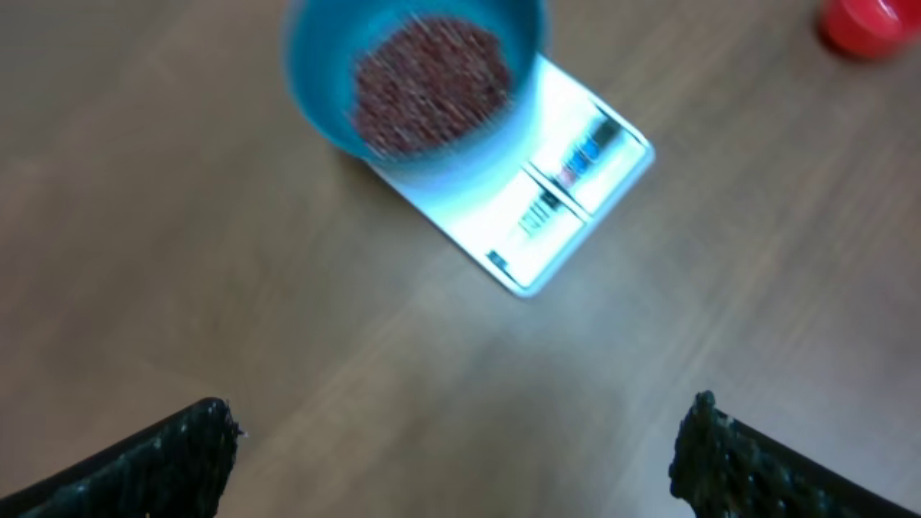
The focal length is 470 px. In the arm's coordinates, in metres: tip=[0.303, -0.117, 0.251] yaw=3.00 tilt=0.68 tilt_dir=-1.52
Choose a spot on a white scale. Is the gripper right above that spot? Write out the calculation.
White scale: pixel (523, 193)
Going straight down, the gripper lands at: (511, 377)
Error right in the image ≈ 0.010 m
Error up in the image ≈ 0.134 m
Image right, in the arm's axes = (cos(yaw), sin(yaw)) = (cos(3.00), sin(3.00)) = (-0.990, 0.141)
Image up, in the arm's axes = (-sin(yaw), cos(yaw)) = (-0.141, -0.990)
Move = error right × image right + error up × image up = 0.010 × (-0.990, 0.141) + 0.134 × (-0.141, -0.990) = (-0.029, -0.131) m
Goal = tip + move = (0.303, -0.117) + (-0.029, -0.131) = (0.274, -0.248) m
Distance to move = √((-0.029)² + (-0.131)²) = 0.134 m
Lined up (within 0.02 m)? 0.134 ≥ 0.02, so no
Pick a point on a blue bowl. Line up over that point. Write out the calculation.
Blue bowl: pixel (337, 28)
Going straight down, the gripper lands at: (511, 377)
Error right in the image ≈ -0.120 m
Error up in the image ≈ 0.244 m
Image right, in the arm's axes = (cos(yaw), sin(yaw)) = (cos(3.00), sin(3.00)) = (-0.990, 0.141)
Image up, in the arm's axes = (-sin(yaw), cos(yaw)) = (-0.141, -0.990)
Move = error right × image right + error up × image up = -0.120 × (-0.990, 0.141) + 0.244 × (-0.141, -0.990) = (0.084, -0.258) m
Goal = tip + move = (0.303, -0.117) + (0.084, -0.258) = (0.387, -0.375) m
Distance to move = √(0.084² + (-0.258)²) = 0.271 m
Lined up before the move (within 0.02 m)? 0.271 ≥ 0.02, so no
